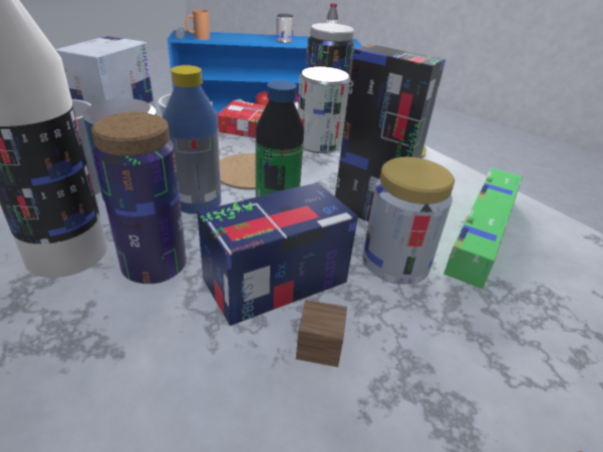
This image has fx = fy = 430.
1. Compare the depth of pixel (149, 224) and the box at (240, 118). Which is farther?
The box at (240, 118).
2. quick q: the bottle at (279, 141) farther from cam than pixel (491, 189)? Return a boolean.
False
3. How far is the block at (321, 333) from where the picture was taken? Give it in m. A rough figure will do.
Approx. 0.32 m.
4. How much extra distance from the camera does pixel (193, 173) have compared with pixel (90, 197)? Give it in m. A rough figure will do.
Approx. 0.08 m.
